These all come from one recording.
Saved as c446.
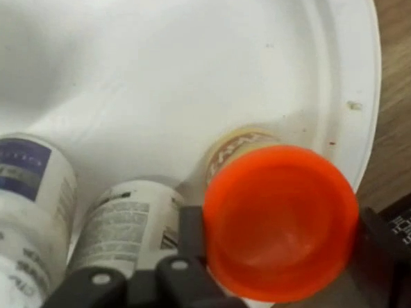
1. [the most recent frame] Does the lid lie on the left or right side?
right
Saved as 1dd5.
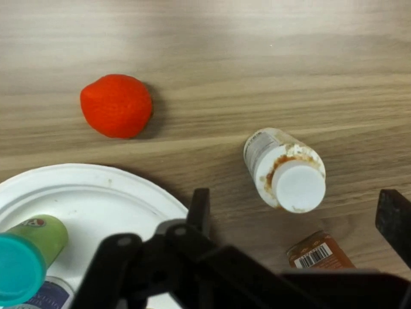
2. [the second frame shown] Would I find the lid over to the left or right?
right
